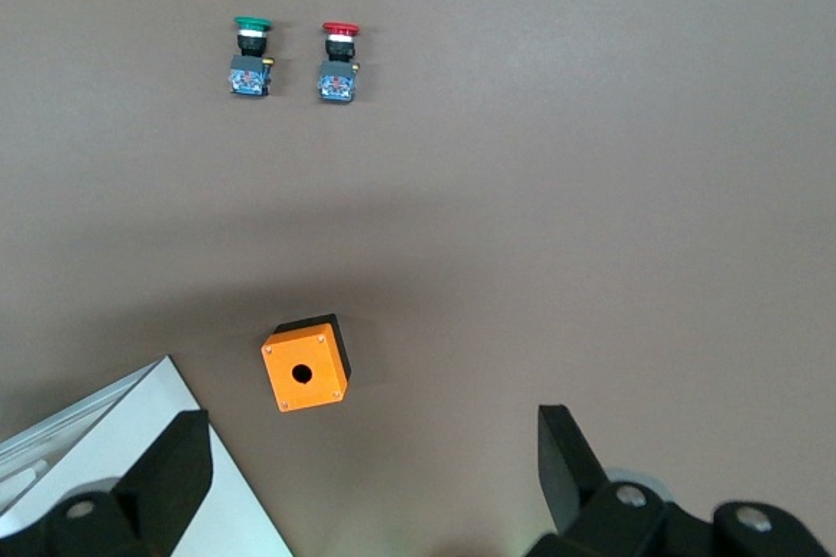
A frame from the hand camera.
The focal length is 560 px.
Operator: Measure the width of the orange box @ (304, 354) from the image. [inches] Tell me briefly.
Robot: Something like 3.4 inches.
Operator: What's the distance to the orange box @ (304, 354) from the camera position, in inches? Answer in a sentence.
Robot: I'd estimate 23.2 inches.
